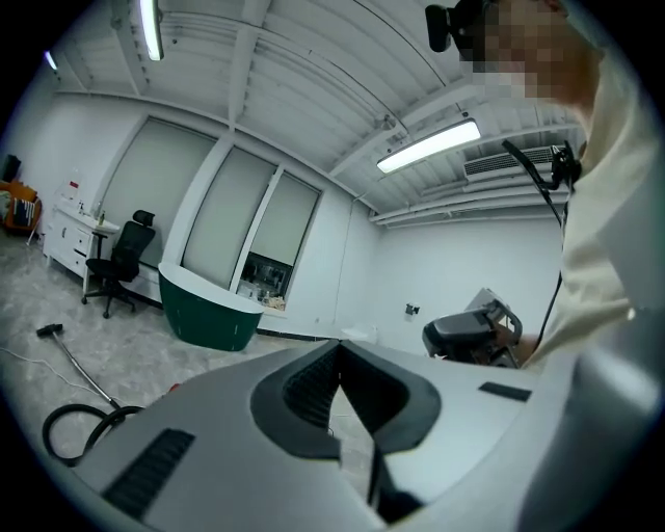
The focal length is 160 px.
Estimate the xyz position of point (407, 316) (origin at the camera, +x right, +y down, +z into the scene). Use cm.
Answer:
(111.1, 79.0, 227.2)

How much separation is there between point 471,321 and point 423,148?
179.3 centimetres

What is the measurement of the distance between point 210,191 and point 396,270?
10.705 ft

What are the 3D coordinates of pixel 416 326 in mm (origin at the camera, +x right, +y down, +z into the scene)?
(1178, 905, 2105)

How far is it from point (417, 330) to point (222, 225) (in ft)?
10.502

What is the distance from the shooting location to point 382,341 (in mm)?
2437

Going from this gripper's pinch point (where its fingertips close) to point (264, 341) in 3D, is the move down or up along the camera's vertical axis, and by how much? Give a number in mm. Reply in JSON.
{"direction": "down", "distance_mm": 1006}

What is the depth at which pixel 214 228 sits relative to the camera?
1881 millimetres

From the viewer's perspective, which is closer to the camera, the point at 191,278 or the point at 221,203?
the point at 191,278

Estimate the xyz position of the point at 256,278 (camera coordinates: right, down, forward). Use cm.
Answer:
(-124.3, 20.3, 227.5)

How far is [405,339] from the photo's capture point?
7.064 ft

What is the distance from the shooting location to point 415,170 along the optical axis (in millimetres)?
1920

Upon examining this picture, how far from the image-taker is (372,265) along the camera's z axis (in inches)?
126.67

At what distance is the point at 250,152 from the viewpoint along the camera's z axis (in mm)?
1965

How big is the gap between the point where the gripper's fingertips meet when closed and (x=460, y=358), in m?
0.148

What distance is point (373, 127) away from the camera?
4.811 feet

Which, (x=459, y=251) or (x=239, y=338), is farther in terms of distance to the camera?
(x=459, y=251)

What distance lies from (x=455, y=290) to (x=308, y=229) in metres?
2.429

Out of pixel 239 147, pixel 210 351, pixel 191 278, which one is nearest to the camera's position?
pixel 210 351

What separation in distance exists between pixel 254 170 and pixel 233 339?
236.4cm

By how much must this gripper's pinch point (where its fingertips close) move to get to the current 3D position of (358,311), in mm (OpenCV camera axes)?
(444, 863, 2978)

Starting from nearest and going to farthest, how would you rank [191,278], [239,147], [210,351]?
1. [210,351]
2. [191,278]
3. [239,147]

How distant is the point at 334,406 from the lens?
1.151 metres

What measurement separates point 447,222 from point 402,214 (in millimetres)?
774

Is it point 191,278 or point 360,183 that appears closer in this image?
point 191,278

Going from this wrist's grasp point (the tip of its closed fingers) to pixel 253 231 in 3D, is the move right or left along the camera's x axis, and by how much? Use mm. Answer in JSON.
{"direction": "left", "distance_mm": 1205}

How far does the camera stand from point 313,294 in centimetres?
257.4
